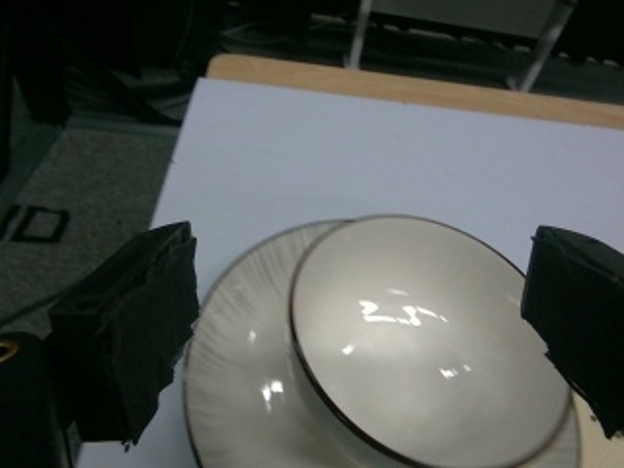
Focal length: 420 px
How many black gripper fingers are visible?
Two gripper fingers
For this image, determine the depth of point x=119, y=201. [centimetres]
113.5 cm.
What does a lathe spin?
The workpiece
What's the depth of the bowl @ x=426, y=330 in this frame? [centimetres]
23.4 cm.
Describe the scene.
A pale, shiny bowl with a dark rim rests on a matching plate on a white tabletop. Black gripper fingers show at the left and right edges. Behind the table are a grey floor and a dark, cluttered background.
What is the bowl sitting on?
A plate
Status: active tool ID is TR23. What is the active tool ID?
The active tool ID is TR23.
